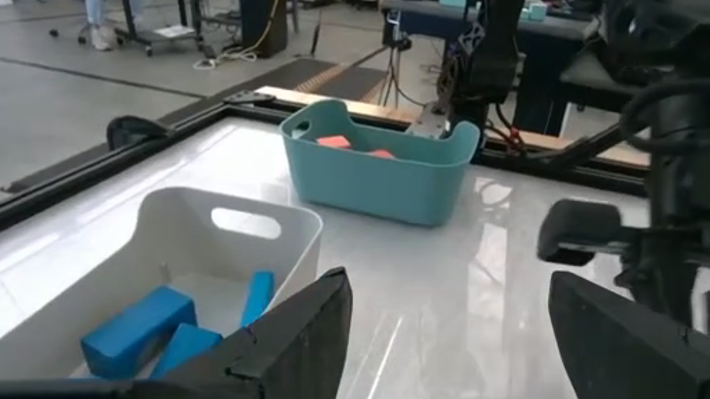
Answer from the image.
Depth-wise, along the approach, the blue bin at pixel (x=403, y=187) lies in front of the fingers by 34.4 centimeters.
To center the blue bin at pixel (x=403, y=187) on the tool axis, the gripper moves 2.1 centimeters left and 7.9 centimeters down.
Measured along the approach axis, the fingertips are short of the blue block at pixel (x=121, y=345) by 13.3 centimeters.
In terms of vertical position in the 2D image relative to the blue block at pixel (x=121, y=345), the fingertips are further up.
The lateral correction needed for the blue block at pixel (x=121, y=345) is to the left.
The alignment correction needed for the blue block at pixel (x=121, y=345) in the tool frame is 19.1 centimeters left and 11.7 centimeters down.
